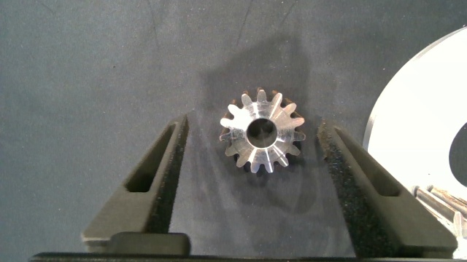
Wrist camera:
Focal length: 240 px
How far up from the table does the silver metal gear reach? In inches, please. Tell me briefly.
It stands 1.1 inches high.
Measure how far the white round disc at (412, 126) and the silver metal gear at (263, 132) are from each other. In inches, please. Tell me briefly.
Roughly 3.3 inches in a straight line.
